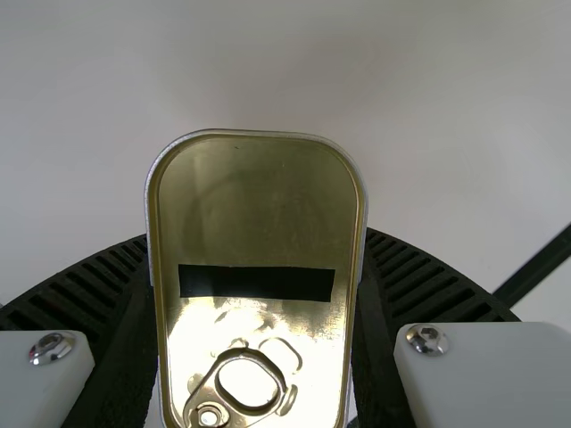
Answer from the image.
Tell me which of the tin at 254,205 and pixel 393,234 is more distant from the lens. Pixel 393,234
Next, the distance between the tin at 254,205 and pixel 170,342. 4.3 cm
Tell me the distance from the viewpoint to pixel 474,350. 6.1 cm
What's the depth to pixel 50,129? 18.4 cm
Please tell me the depth of pixel 545,201 as seen from the camera. 20.6 cm
Pixel 545,201 is how far from pixel 388,221? 9.5 cm
What's the camera's distance to pixel 388,221? 20.4 cm
the camera and pixel 170,342 less than 6 cm apart? No
